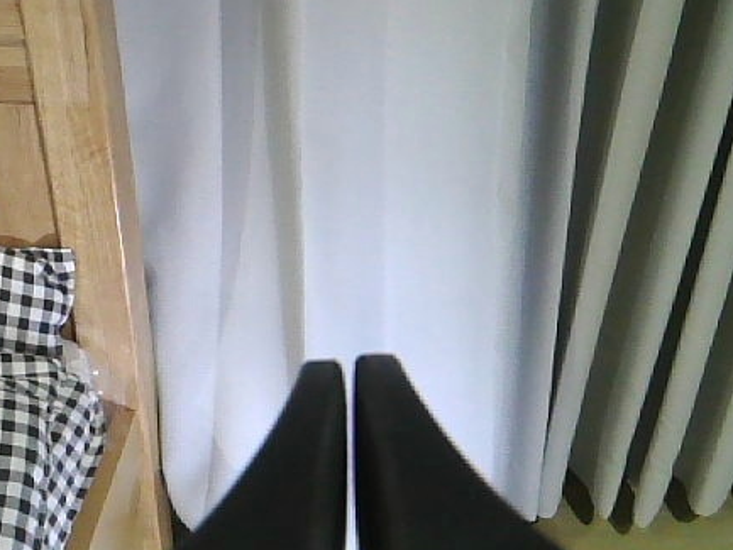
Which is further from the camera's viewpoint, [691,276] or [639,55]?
[691,276]

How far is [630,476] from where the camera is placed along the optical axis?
1.30m

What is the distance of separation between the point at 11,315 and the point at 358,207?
35.5 cm

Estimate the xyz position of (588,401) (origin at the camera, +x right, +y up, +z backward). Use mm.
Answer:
(321, -183, -1252)

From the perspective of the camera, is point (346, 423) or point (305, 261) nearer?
point (346, 423)

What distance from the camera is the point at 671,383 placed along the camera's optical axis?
1.16 m

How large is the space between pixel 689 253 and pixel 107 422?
726 mm

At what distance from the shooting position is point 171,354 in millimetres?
950

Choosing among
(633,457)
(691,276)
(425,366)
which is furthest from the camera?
(633,457)

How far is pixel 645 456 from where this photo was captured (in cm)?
125.4

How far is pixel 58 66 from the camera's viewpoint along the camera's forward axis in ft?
2.31

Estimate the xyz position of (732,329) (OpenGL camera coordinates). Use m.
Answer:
(0.493, -0.071, -1.165)

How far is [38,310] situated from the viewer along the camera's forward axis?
0.80 meters

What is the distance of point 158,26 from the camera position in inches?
32.55

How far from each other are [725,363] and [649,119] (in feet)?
1.36

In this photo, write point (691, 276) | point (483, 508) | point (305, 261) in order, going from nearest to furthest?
1. point (483, 508)
2. point (305, 261)
3. point (691, 276)

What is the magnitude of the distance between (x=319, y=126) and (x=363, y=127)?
5.6 cm

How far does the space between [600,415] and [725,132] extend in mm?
464

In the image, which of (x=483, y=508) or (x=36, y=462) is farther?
(x=36, y=462)

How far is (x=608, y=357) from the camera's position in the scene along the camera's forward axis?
119.4 centimetres

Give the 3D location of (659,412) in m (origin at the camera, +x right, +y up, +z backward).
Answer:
(0.404, -0.188, -1.198)

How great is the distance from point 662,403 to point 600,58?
50.2 centimetres

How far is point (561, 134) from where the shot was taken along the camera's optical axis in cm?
94.9
